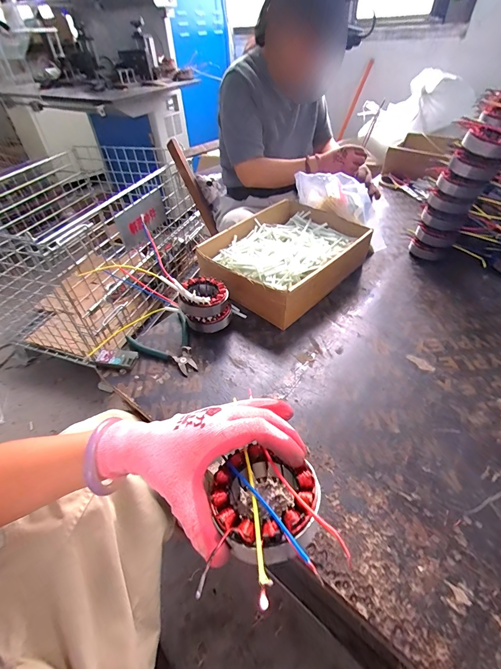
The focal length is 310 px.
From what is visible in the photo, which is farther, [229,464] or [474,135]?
[474,135]

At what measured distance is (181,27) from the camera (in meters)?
1.493

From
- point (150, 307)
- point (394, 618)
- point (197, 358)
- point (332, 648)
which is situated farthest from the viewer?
point (150, 307)

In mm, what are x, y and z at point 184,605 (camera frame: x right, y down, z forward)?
(-154, 636, 735)

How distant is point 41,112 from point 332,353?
2082 millimetres

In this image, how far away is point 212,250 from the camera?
65.8cm

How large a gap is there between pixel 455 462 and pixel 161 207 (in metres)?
1.146

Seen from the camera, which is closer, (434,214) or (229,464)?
(229,464)

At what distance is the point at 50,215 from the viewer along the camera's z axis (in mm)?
1526

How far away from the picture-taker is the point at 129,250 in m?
1.148

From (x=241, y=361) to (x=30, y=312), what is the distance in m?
1.159

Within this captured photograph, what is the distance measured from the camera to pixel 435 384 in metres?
0.495

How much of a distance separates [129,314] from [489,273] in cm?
112.9

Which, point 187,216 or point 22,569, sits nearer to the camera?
point 22,569

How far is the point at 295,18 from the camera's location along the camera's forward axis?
2.625ft

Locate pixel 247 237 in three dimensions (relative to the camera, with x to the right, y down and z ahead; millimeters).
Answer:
(-6, -215, 698)

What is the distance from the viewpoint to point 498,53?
1.365 m

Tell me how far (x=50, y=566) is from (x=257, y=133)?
40.37 inches

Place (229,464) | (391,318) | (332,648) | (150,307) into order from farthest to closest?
1. (150,307)
2. (332,648)
3. (391,318)
4. (229,464)

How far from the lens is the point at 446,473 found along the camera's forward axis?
1.317ft

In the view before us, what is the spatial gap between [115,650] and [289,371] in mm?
399

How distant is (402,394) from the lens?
0.485 meters

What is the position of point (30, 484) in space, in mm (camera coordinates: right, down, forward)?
(-208, 142, 296)
